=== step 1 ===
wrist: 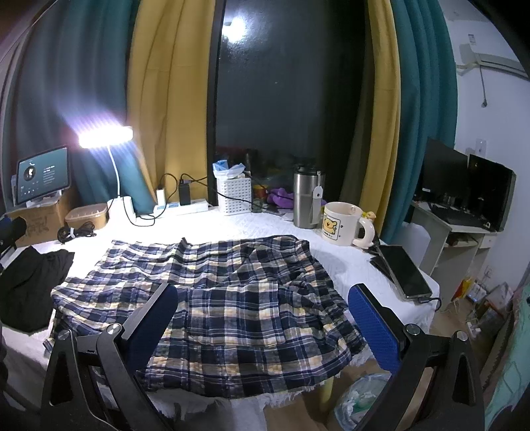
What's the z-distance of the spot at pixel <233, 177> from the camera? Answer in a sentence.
The distance between the lens and the spot at pixel <233, 177> is 23.3 inches.
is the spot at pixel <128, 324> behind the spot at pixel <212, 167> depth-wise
No
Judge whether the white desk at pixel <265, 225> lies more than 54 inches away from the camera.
No
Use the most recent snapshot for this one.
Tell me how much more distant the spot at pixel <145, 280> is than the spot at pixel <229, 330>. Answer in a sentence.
The offset in depth of the spot at pixel <145, 280> relative to the spot at pixel <229, 330> is 3.6 inches.
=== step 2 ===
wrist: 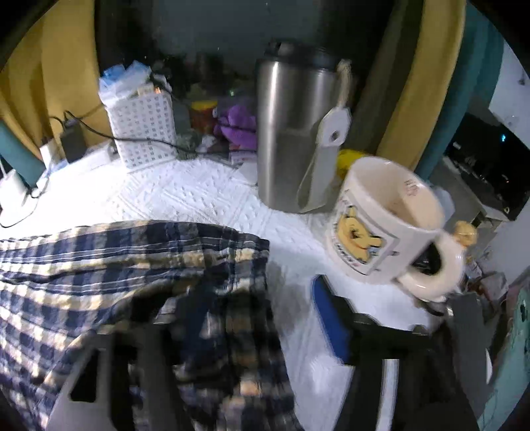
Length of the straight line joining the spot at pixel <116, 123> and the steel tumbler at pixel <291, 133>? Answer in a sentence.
In the real scene, the spot at pixel <116, 123> and the steel tumbler at pixel <291, 133> are separated by 9.3 inches, point to point.
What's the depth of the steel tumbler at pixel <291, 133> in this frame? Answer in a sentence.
As far as I can tell, the steel tumbler at pixel <291, 133> is 6.0 inches from the camera.
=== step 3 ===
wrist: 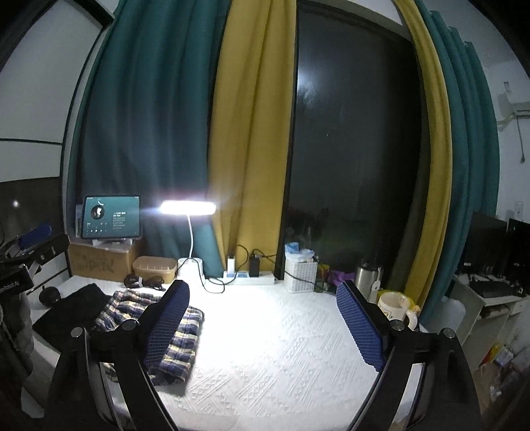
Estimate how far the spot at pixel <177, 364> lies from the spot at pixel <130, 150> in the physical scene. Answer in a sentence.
The straight-line distance between the spot at pixel <130, 150> and the spot at pixel <177, 364> is 28.8 inches.
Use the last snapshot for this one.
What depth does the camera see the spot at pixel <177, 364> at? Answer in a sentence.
The depth of the spot at pixel <177, 364> is 12.0 inches.
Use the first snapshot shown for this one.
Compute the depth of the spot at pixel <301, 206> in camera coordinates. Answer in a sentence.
The estimated depth of the spot at pixel <301, 206> from the camera is 20.8 inches.
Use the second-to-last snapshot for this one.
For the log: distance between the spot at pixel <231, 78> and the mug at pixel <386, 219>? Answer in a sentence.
The straight-line distance between the spot at pixel <231, 78> and the mug at pixel <386, 219> is 16.4 inches.
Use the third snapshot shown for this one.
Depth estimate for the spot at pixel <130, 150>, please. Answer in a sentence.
The spot at pixel <130, 150> appears at a camera distance of 24.6 inches.
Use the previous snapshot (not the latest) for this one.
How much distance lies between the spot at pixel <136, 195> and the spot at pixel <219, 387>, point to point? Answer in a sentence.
distance from the spot at pixel <136, 195> to the spot at pixel <219, 387> is roughly 9.4 inches
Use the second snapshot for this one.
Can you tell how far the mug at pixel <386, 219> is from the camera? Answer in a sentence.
The distance from the camera to the mug at pixel <386, 219> comes out to 4.8 inches.
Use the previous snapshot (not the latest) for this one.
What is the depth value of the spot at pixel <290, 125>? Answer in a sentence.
The distance from the camera to the spot at pixel <290, 125> is 5.8 inches.
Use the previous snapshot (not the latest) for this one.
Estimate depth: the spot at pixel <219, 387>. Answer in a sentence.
The scene depth at the spot at pixel <219, 387> is 3.6 inches.
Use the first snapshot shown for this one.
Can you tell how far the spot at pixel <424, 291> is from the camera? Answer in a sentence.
Measured from the camera, the spot at pixel <424, 291> is 11.0 inches away.
